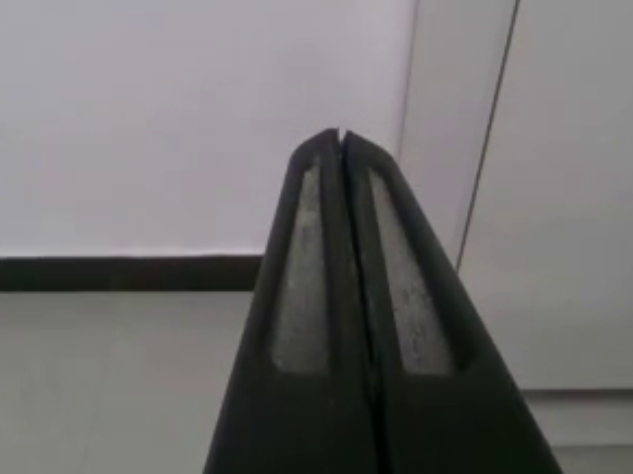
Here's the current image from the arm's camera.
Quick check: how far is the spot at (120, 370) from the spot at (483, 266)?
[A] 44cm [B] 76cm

[A] 44cm

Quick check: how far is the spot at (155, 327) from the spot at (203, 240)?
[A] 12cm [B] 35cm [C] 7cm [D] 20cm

[A] 12cm

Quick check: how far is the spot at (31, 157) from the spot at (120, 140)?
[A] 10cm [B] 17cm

[A] 10cm

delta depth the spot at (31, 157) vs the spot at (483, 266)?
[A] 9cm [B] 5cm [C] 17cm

[C] 17cm

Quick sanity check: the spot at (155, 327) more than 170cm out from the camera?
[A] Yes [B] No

[B] No

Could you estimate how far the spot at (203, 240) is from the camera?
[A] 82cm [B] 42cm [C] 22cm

[A] 82cm

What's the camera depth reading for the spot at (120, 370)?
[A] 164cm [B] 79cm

[B] 79cm

